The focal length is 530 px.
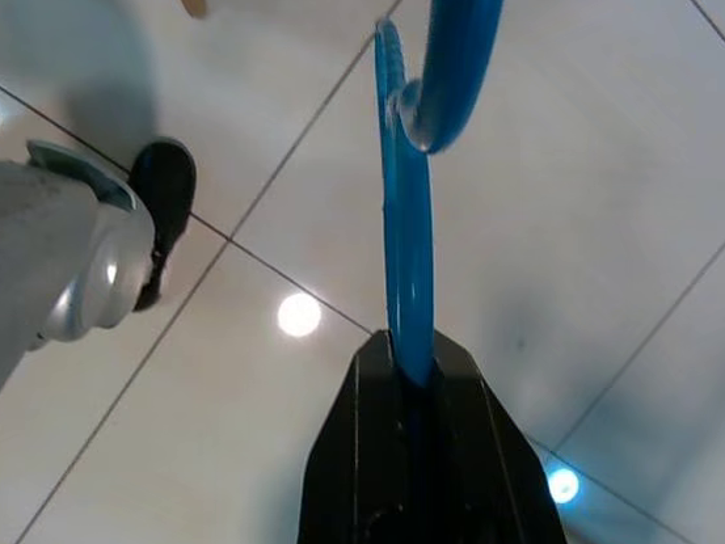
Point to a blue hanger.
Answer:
(412, 218)

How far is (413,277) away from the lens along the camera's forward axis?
8.1 cm

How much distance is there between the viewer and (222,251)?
0.630 meters

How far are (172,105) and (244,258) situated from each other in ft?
0.617

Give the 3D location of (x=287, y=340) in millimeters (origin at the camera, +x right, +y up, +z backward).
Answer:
(-95, -86, -670)

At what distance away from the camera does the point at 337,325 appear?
2.221 feet

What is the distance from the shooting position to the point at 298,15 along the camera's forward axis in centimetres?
56.3

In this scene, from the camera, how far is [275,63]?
1.891 ft

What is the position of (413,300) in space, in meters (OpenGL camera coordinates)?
(0.008, -0.004, -0.081)

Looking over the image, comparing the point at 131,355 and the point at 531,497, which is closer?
the point at 531,497

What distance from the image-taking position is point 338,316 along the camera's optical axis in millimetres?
675

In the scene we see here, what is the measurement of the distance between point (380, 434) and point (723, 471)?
1.059m

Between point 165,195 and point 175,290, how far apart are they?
0.392 feet

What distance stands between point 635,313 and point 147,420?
0.684 m

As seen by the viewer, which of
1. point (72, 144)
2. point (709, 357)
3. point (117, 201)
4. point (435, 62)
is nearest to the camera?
point (435, 62)

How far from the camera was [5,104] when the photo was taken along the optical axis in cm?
54.9

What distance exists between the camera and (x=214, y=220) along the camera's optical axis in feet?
2.026

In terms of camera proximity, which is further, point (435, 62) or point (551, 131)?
point (551, 131)
